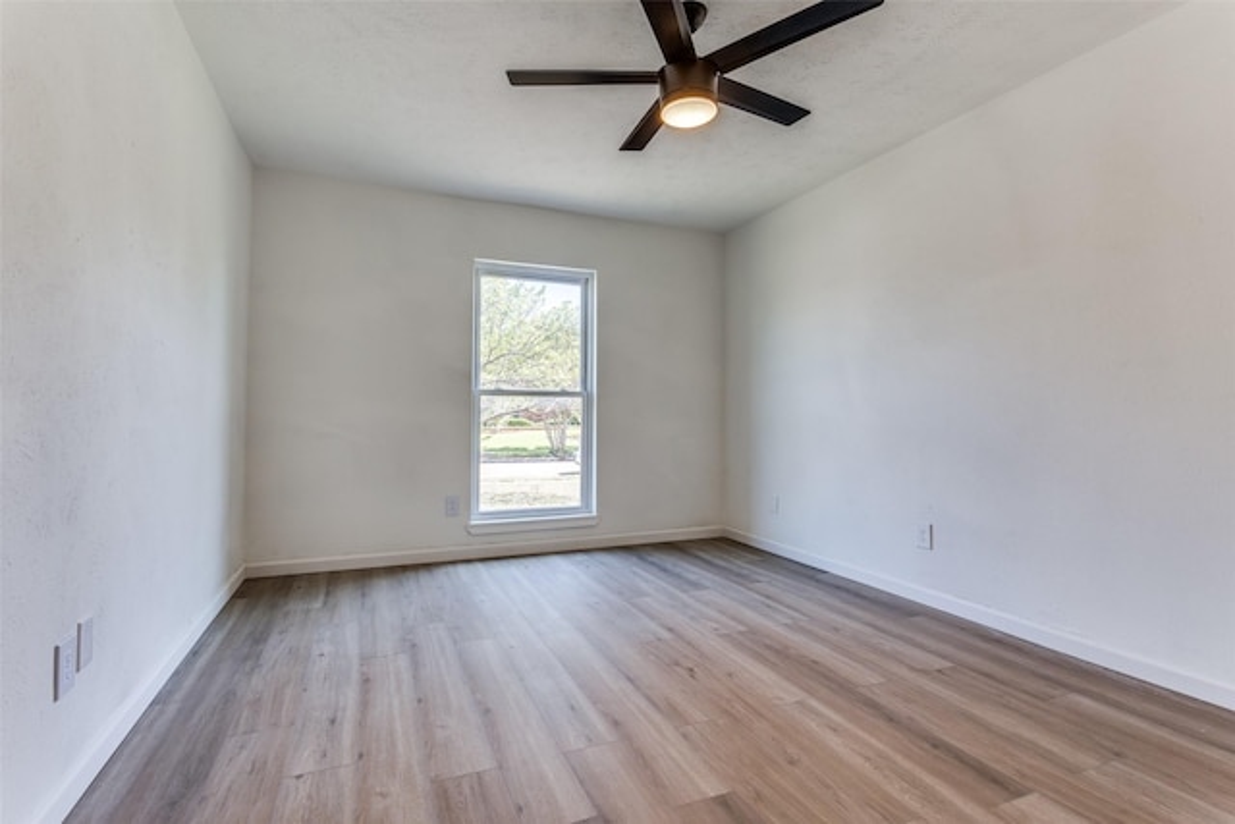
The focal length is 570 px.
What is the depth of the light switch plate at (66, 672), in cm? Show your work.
Endpoints: (74, 634), (55, 702)
Physical size: about 17.2 cm
Apparent size = sqrt((74 - 55)^2 + (702 - 634)^2) = 71 px
Depth = focal length * physical size / apparent size = 570 * 17.2 / 71 = 138.1 cm
